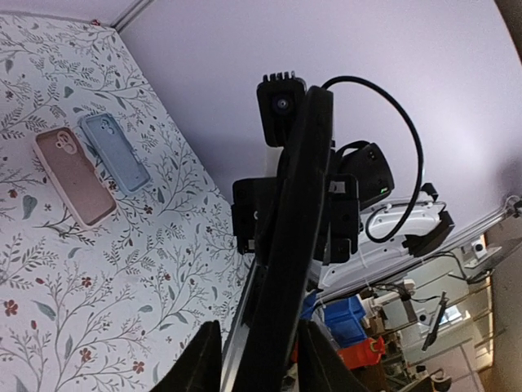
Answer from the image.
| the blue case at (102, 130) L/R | left |
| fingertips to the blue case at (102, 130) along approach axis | 35 centimetres |
